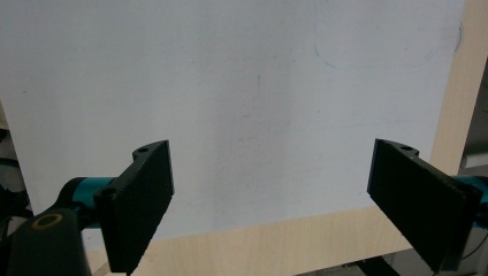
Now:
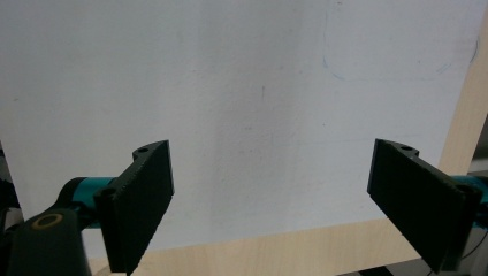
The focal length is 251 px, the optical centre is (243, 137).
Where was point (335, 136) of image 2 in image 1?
[330, 122]
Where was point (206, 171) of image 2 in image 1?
[207, 160]
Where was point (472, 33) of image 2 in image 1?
[455, 21]
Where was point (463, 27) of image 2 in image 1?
[445, 15]
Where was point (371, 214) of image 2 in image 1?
[369, 200]
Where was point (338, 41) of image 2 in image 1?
[328, 31]
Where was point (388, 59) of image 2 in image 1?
[376, 47]
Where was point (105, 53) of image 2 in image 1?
[108, 46]
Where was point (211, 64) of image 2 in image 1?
[208, 55]
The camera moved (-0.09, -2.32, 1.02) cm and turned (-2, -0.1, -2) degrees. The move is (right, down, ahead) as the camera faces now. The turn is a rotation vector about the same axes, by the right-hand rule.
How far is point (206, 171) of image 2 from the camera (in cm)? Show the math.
Match in image 1: (207, 160)
Lens distortion: small
Corrected for the turn = (207, 160) rotated by (2, 0.1, 2) degrees = (207, 150)
Parallax in y = 150 - 171 = -21 px
Pixels from centre = 150 - 137 = 13 px
Depth = (focal length × move down - pixels from centre × move ahead) / parallax = (251 × (-2.32) - 13 × 1.02) / (-21) = (-582.32 - 13.26) / (-21) = -595.58 / (-21) = 28.4 cm
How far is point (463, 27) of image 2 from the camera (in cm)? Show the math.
Match in image 1: (445, 15)
Lens distortion: small
Corrected for the turn = (445, 15) rotated by (2, 0.1, 2) degrees = (454, 11)
Parallax in y = 11 - 27 = -16 px
Pixels from centre = 11 - 137 = -126 px
Depth = (focal length × move down - pixels from centre × move ahead) / parallax = (251 × (-2.32) - (-126) × 1.02) / (-16) = (-582.32 - (-128.52)) / (-16) = -453.8 / (-16) = 28.4 cm
